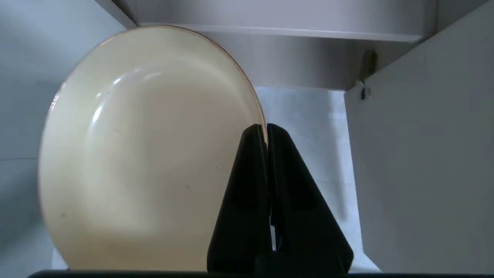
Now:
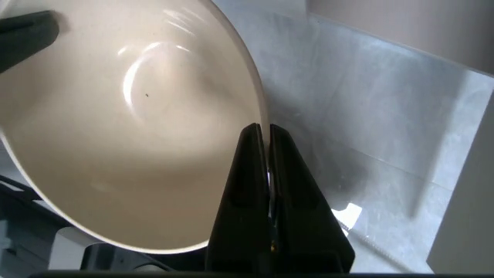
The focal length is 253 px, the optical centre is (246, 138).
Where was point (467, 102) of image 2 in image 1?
[340, 112]
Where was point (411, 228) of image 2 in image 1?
[347, 228]
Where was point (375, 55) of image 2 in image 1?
[262, 98]
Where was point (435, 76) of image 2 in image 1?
[310, 100]
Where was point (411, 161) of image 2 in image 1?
[322, 171]
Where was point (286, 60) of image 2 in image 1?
hidden
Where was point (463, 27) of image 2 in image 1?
[307, 63]
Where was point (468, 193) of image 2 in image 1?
[361, 181]
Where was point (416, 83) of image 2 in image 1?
[300, 109]
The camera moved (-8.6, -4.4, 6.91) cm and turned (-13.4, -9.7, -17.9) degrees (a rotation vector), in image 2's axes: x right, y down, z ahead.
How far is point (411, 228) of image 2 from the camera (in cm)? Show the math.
Match in image 1: (347, 228)
Lens distortion: small
Corrected for the turn = (347, 228) rotated by (13.4, 9.7, 17.9) degrees = (366, 203)
Shift in x = 366 - 411 = -45 px
Pixels from centre = 366 - 246 = 120 px
Depth = (focal length * move right - pixels from centre * move ahead) / shift = (253 * (-8.6) - 120 * 6.91) / (-45) = (-2175.8 - 829.2) / (-45) = -3005 / (-45) = 66.8 cm
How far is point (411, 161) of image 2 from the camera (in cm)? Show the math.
Match in image 1: (322, 171)
Lens distortion: small
Corrected for the turn = (322, 171) rotated by (13.4, 9.7, 17.9) degrees = (364, 142)
Shift in x = 364 - 411 = -47 px
Pixels from centre = 364 - 246 = 118 px
Depth = (focal length * move right - pixels from centre * move ahead) / shift = (253 * (-8.6) - 118 * 6.91) / (-47) = (-2175.8 - 815.38) / (-47) = -2991.18 / (-47) = 63.6 cm
